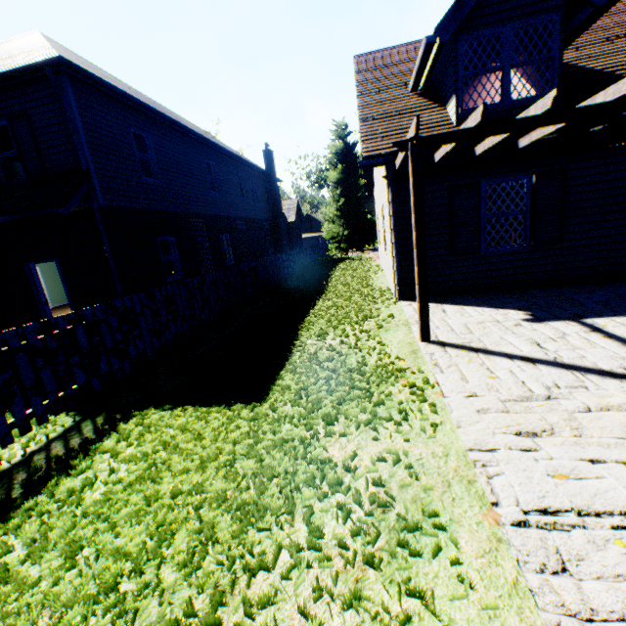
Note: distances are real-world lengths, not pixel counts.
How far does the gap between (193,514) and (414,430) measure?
81.2 inches

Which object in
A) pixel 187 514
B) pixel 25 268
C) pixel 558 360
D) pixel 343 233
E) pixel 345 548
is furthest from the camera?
pixel 343 233

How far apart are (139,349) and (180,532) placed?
13.3ft

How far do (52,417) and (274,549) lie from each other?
13.1 feet

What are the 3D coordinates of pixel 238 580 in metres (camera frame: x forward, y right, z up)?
(1.92, -0.46, -1.64)

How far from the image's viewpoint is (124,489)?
9.05 ft

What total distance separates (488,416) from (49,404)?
516 centimetres

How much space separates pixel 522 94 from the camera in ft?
40.2

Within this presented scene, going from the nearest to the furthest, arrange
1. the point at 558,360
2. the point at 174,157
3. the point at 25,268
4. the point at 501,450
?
the point at 501,450, the point at 558,360, the point at 25,268, the point at 174,157

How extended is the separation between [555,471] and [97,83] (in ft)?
41.1

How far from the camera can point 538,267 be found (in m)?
7.40

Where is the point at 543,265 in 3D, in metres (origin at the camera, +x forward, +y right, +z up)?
(7.38, 5.43, 1.12)

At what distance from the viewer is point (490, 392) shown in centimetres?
341

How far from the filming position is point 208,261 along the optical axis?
14391 mm

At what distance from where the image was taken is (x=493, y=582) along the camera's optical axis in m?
1.72

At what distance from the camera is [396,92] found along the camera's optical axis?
8797 mm

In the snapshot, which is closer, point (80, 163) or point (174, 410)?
point (174, 410)

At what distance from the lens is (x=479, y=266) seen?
761 cm

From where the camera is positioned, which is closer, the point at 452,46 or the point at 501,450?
the point at 501,450

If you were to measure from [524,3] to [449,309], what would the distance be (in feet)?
21.0

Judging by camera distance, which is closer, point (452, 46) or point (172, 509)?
point (172, 509)

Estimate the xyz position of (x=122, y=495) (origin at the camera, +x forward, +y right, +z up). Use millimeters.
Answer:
(2668, -1622, -1555)

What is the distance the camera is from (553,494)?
2123 mm
